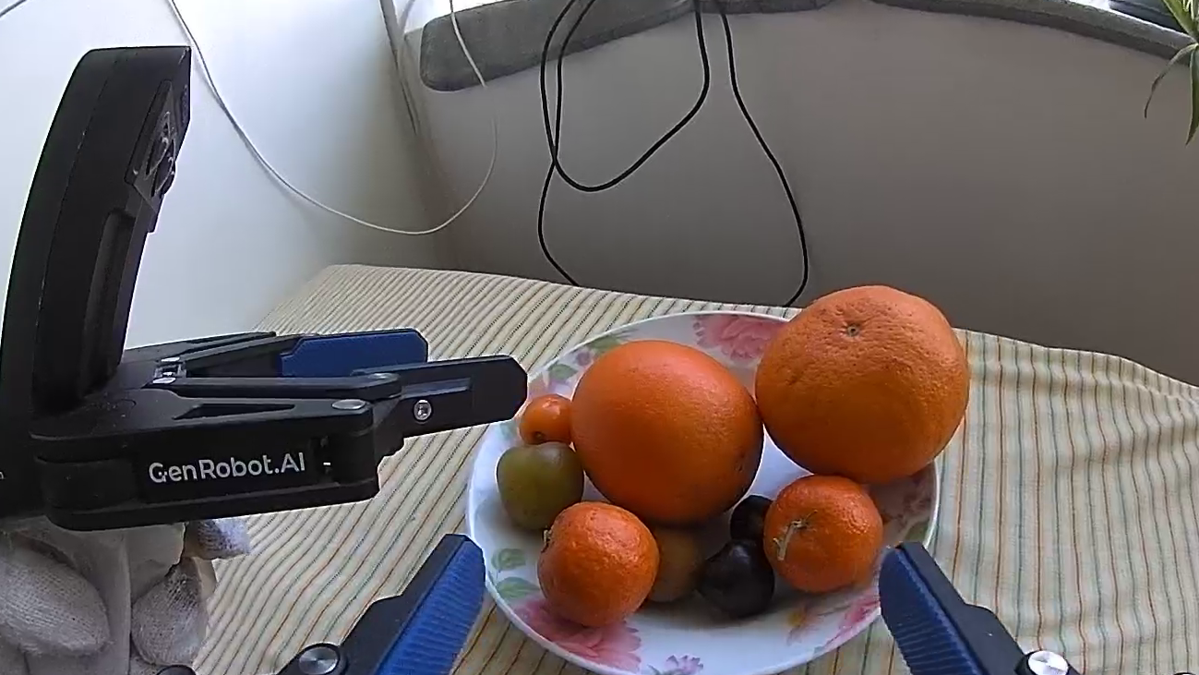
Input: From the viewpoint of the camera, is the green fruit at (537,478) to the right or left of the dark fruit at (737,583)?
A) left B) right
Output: A) left
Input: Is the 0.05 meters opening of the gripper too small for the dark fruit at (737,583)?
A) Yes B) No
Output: B) No
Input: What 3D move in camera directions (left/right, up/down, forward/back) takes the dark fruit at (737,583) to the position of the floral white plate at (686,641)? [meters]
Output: left 0.016 meters, down 0.017 meters and back 0.006 meters
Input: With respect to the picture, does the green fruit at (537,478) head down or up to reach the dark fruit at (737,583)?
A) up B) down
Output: B) down
